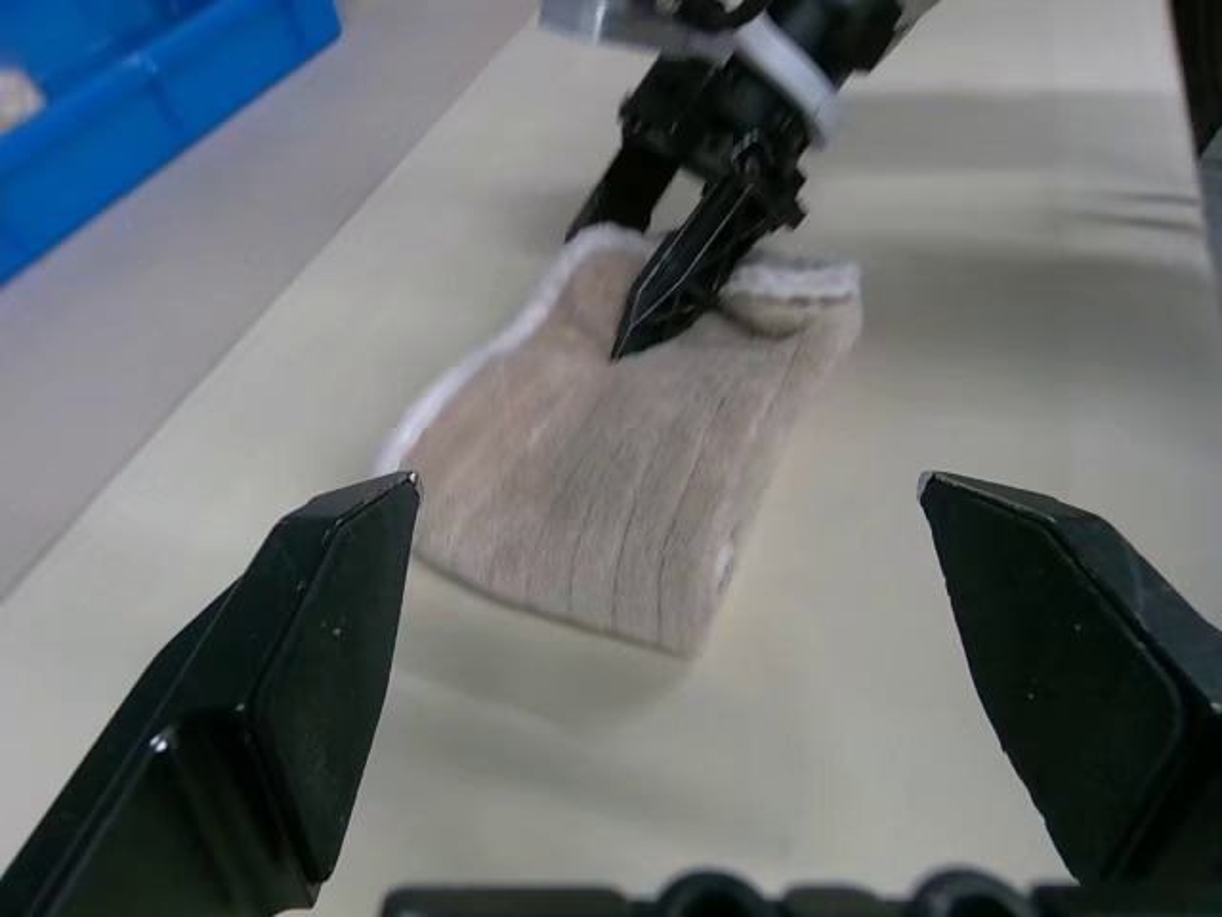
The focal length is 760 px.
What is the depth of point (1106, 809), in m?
0.067
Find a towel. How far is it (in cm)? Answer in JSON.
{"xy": [596, 486], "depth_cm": 23.9}
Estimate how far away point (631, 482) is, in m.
0.239
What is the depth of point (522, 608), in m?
0.222
